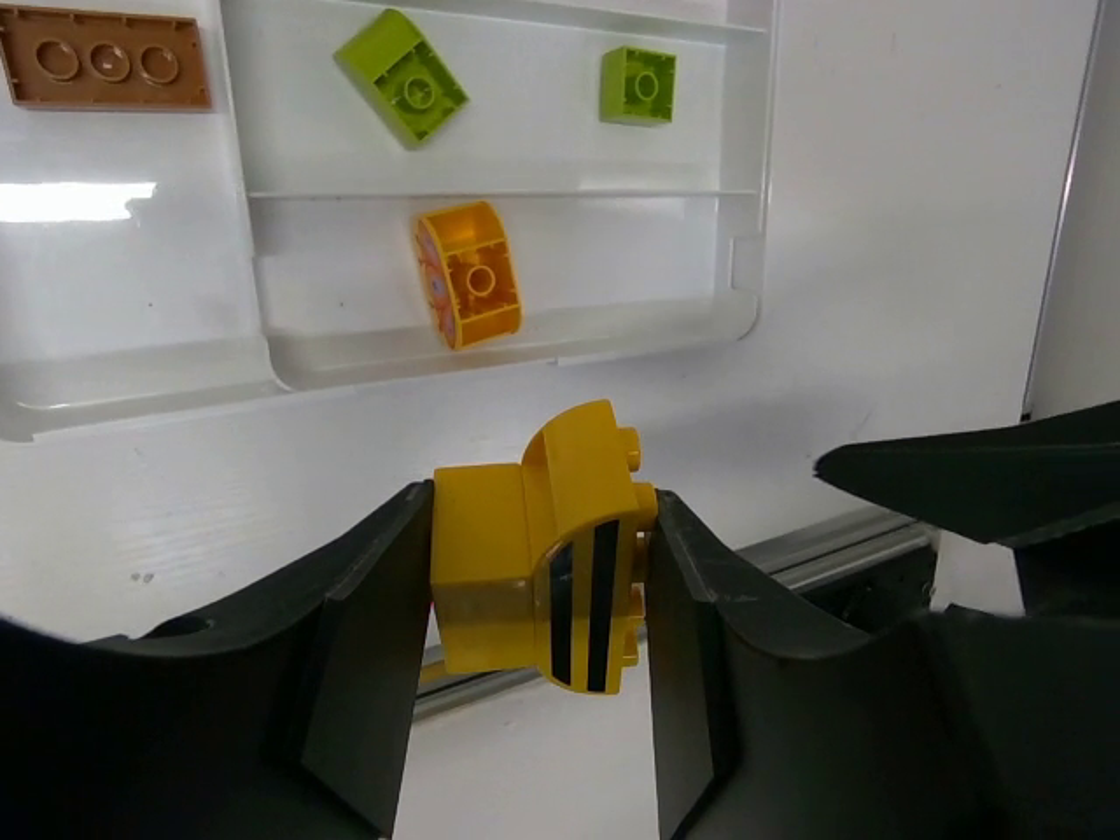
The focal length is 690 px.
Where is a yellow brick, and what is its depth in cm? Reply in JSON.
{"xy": [504, 567], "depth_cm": 13.1}
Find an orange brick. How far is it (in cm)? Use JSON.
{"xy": [468, 270], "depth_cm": 30.4}
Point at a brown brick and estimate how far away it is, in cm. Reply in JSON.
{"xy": [105, 60], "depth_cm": 25.1}
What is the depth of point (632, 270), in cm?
39.0
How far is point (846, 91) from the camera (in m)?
0.435
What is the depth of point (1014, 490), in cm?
17.9
